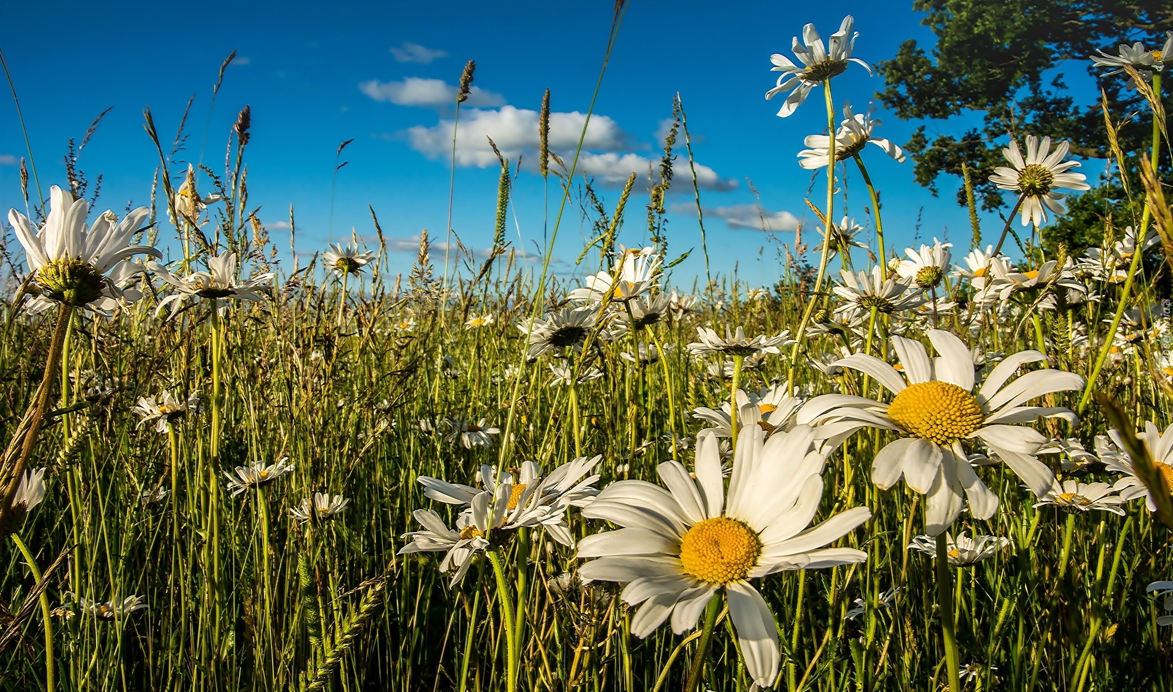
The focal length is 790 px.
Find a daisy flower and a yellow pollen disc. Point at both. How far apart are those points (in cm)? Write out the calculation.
Daisy flower: pixel (950, 421), depth ≈ 14.6 cm
Yellow pollen disc: pixel (936, 412), depth ≈ 14.8 cm
Difference in the image plane ≈ 0.3 cm
Depth difference = 14.8 - 14.6 = 0.2 cm
Total distance = √(difference in the image plane² + depth difference²) = √(0.3² + 0.2²) = 0.4 cm
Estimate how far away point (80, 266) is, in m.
0.160
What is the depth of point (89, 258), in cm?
16.1
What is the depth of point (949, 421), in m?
0.146
